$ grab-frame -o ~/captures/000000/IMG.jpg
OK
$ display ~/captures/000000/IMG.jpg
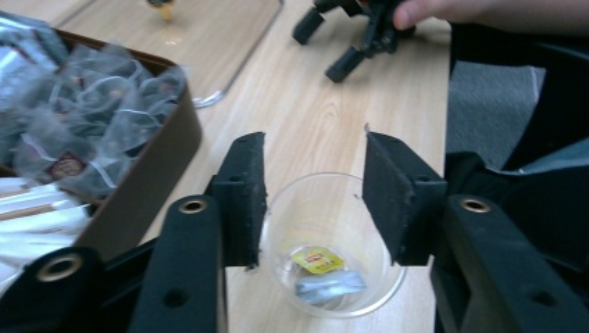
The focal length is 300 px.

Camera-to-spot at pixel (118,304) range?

Seen from the camera, the spot at pixel (118,304) lies at a depth of 2.5 in.

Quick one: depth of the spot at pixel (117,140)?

The image puts the spot at pixel (117,140) at a depth of 8.1 in.

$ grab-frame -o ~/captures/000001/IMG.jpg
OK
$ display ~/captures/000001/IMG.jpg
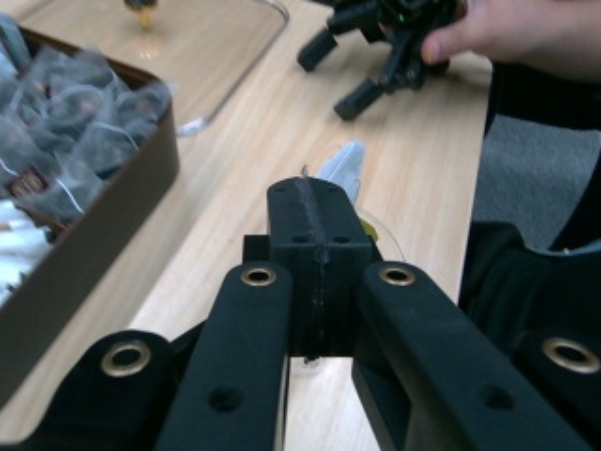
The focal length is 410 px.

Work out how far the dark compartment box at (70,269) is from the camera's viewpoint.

The dark compartment box at (70,269) appears at a camera distance of 8.6 in.

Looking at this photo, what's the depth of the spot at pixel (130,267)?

From where the picture was taken, the spot at pixel (130,267) is about 10.4 in away.

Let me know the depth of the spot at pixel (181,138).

The camera sees the spot at pixel (181,138) at a depth of 13.2 in.

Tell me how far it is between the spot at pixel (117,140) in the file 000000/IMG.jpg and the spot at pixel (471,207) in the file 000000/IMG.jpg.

The spot at pixel (471,207) in the file 000000/IMG.jpg lies at a distance from the spot at pixel (117,140) in the file 000000/IMG.jpg of about 8.4 in.

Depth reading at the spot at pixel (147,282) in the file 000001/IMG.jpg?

The distance between the lens and the spot at pixel (147,282) in the file 000001/IMG.jpg is 10.2 in.

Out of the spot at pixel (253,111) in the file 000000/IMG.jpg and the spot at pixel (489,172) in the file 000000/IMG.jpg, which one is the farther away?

Measured from the camera, the farther of the spot at pixel (253,111) in the file 000000/IMG.jpg and the spot at pixel (489,172) in the file 000000/IMG.jpg is the spot at pixel (489,172) in the file 000000/IMG.jpg.

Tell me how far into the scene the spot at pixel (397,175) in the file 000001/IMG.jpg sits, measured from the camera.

The spot at pixel (397,175) in the file 000001/IMG.jpg lies at roughly 13.6 in from the camera.

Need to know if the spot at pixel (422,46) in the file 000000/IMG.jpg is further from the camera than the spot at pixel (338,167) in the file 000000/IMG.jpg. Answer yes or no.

yes

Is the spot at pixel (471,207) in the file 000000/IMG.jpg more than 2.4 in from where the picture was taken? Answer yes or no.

yes

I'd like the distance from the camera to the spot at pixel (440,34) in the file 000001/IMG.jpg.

The depth at the spot at pixel (440,34) in the file 000001/IMG.jpg is 13.0 in.

